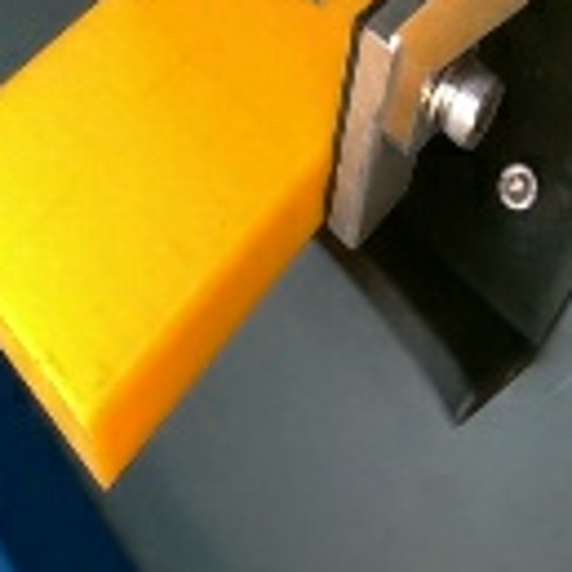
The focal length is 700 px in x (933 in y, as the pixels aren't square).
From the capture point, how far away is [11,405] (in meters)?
0.294

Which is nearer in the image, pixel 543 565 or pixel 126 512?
pixel 543 565

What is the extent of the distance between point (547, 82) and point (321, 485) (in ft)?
0.386

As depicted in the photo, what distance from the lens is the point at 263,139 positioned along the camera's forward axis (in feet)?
0.443

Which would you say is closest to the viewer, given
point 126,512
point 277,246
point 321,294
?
point 277,246

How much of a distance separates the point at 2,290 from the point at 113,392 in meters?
0.024

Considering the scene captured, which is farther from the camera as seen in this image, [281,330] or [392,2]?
[281,330]

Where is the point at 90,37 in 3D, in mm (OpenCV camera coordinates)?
(-42, -40, 142)

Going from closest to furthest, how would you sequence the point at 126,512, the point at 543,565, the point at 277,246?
the point at 277,246 < the point at 543,565 < the point at 126,512

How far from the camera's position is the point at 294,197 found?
13.3 centimetres

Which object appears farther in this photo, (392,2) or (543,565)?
(543,565)

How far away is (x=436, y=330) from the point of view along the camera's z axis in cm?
15.5

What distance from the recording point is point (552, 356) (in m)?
0.203

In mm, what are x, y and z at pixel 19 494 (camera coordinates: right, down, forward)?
(-103, 61, 264)

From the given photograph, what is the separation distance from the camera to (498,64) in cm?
20.0

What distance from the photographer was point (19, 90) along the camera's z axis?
0.442 ft

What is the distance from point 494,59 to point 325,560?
131mm

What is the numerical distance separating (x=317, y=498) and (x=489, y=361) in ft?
0.312

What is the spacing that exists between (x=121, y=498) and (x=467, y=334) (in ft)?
0.548

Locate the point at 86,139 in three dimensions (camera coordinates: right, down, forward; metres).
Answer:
(-0.039, -0.021, 0.131)

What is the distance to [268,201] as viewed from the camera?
0.424ft

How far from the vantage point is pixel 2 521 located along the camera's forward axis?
9.89 inches
